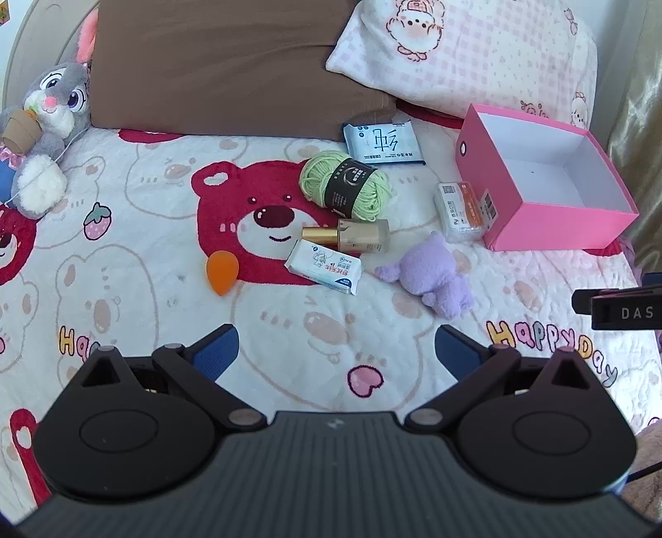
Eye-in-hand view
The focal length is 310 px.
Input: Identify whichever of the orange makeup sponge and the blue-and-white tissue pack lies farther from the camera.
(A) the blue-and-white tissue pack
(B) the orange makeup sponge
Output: A
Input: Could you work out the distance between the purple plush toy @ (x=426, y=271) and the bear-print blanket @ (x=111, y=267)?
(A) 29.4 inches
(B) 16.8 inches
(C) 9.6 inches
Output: B
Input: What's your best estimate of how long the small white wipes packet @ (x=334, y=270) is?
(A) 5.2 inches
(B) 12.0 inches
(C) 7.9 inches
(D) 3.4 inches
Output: D
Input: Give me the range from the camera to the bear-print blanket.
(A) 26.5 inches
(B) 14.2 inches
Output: B
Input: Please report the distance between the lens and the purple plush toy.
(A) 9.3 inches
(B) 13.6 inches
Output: B
